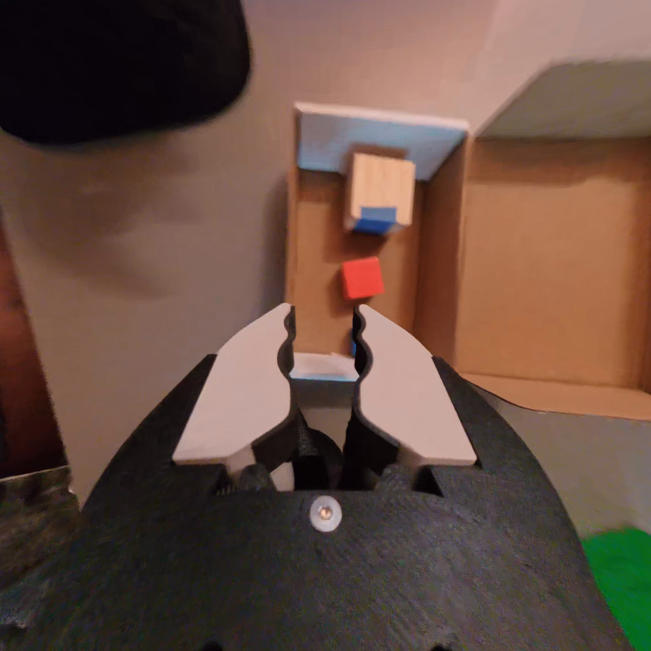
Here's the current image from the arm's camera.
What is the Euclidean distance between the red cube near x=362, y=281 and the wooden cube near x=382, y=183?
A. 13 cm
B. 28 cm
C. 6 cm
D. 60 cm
C.
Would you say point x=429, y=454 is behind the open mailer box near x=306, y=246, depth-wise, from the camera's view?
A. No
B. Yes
A.
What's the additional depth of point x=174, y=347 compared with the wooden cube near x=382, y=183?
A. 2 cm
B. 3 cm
B.
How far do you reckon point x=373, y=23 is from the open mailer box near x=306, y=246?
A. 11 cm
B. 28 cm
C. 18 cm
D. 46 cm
C.
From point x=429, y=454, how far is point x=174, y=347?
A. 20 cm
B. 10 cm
A.
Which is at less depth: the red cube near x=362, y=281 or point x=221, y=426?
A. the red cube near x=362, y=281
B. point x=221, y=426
B.
